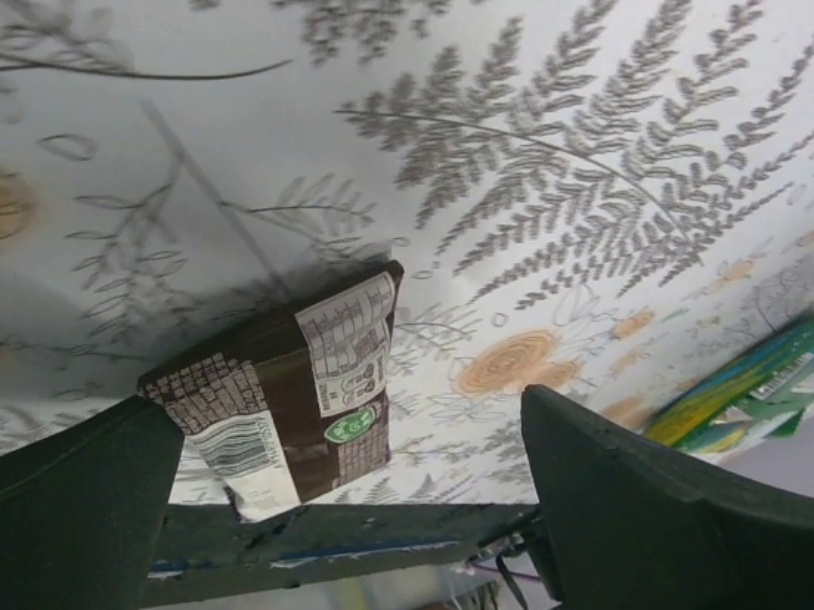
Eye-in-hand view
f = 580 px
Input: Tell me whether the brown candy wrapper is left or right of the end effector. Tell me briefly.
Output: left
